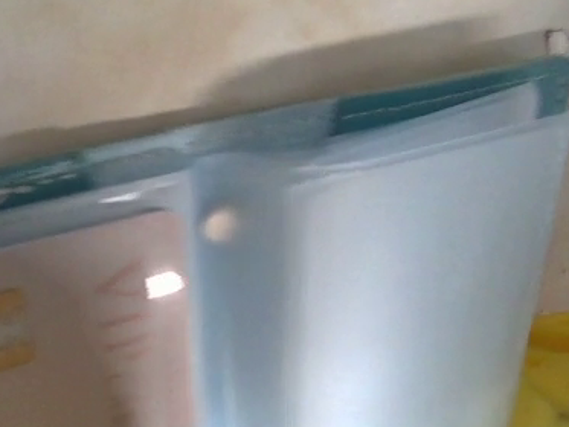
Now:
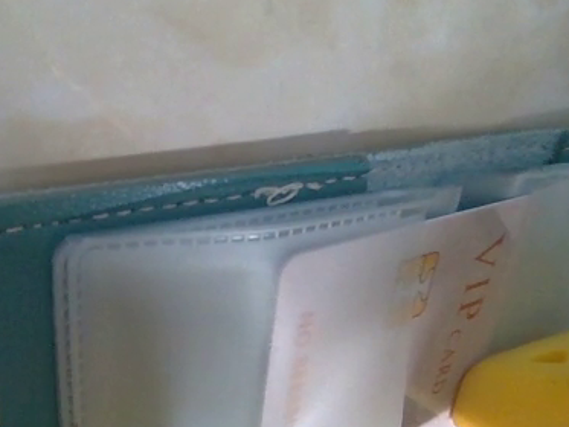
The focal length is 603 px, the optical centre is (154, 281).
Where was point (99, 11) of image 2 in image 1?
out of view
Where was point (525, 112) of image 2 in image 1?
[249, 60]
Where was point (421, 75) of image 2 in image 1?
[85, 17]
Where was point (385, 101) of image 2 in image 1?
[41, 47]
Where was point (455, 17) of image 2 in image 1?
out of view
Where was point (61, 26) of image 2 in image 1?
out of view
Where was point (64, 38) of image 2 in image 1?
out of view
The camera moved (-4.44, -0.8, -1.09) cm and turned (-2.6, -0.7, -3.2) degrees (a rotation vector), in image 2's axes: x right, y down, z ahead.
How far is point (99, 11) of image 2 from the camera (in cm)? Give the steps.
Match in image 1: out of view, so can't triangulate
Estimated depth: about 6.3 cm
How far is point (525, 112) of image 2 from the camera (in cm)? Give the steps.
Match in image 1: (249, 60)
Lens distortion: small
Corrected for the turn = (249, 60) rotated by (2.6, 0.7, 3.2) degrees = (272, 34)
Parallax in x = 272 - 525 = -253 px
Pixels from centre = 272 - 154 = 118 px
Depth = (focal length * move right - pixels from centre * move ahead) / parallax = (603 * (-4.44) - 118 * (-1.09)) / (-253) = (-2677.32 - (-128.62)) / (-253) = -2548.7 / (-253) = 10.1 cm
